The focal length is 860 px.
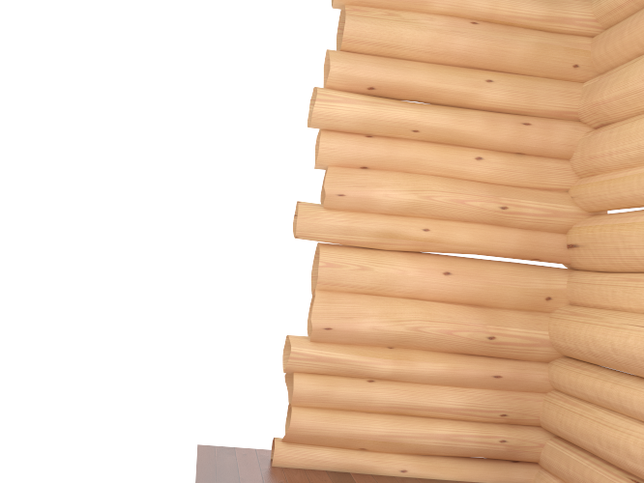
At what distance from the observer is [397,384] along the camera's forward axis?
751 centimetres

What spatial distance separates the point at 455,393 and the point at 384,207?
69.7 inches

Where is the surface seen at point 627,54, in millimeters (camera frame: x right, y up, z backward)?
(2499, 1530, -7111)

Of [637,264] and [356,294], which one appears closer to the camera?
[637,264]

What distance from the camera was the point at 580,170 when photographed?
7554 mm

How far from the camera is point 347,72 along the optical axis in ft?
24.1

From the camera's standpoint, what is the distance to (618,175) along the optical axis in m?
6.88

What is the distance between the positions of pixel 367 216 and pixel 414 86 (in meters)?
1.19

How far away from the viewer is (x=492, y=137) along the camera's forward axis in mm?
7497

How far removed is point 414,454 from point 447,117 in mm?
2977

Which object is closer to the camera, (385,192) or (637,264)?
(637,264)

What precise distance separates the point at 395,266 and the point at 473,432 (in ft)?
5.32

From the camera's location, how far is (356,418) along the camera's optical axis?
7429 millimetres

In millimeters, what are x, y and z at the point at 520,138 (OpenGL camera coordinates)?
(1732, 895, -7529)

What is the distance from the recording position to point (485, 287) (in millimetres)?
7598

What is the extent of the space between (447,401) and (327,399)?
3.50 ft

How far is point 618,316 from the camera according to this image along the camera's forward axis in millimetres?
6575

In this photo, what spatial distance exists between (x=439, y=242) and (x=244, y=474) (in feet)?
8.55

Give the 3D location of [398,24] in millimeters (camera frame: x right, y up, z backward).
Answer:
(659, 1856, -7423)

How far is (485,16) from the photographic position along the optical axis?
759 cm
